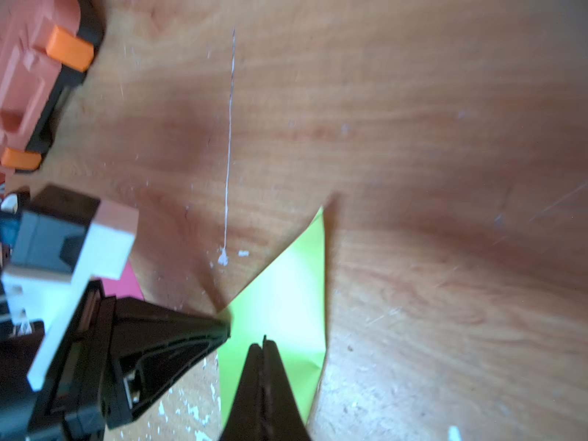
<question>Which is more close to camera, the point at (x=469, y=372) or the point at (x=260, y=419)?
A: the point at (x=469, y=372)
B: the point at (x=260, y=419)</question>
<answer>B</answer>
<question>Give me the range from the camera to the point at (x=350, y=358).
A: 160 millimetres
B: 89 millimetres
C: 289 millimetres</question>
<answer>A</answer>
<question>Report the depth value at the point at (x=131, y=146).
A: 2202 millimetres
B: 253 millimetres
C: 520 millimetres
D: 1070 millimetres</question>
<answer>B</answer>
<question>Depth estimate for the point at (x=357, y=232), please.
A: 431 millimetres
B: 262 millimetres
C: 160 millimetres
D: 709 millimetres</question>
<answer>C</answer>
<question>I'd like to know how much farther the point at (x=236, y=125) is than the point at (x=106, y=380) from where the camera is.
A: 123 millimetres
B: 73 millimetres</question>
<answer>B</answer>
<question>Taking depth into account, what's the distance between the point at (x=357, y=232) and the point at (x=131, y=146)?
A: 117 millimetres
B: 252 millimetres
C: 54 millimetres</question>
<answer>B</answer>
